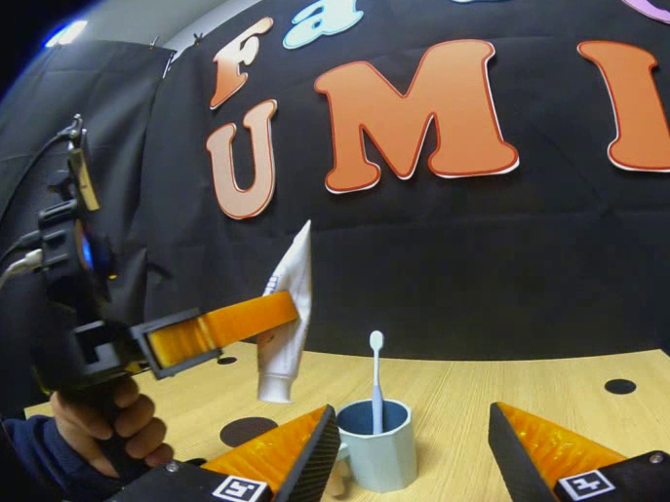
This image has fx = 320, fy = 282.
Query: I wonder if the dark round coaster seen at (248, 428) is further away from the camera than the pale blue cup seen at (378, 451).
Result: Yes.
